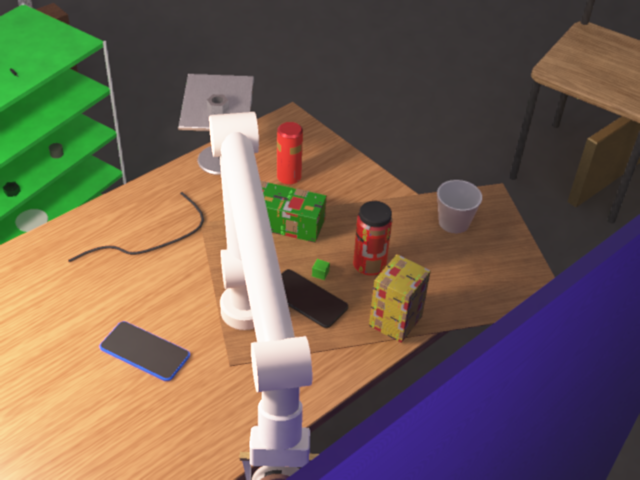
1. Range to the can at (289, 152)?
About 190 centimetres.
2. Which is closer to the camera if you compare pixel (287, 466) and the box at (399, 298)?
Pixel (287, 466).
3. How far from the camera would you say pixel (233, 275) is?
About 159 centimetres.
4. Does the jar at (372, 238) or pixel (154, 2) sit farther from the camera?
Pixel (154, 2).
